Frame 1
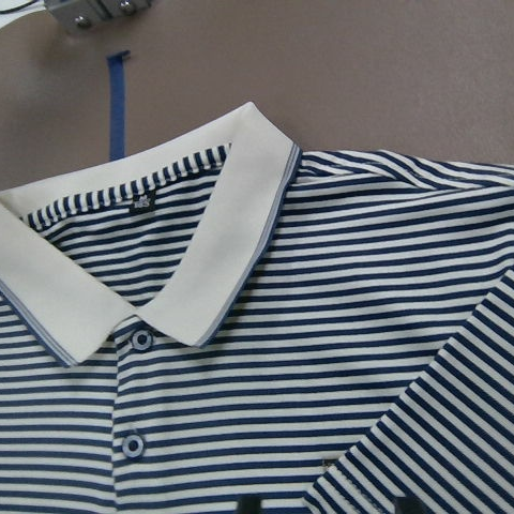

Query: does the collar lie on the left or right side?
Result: left
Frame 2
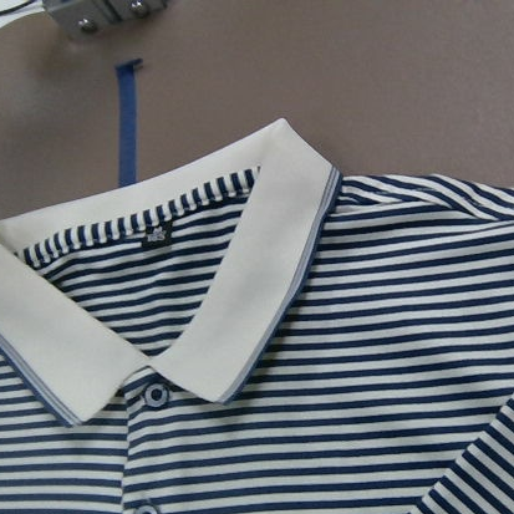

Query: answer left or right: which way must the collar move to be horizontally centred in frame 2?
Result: right
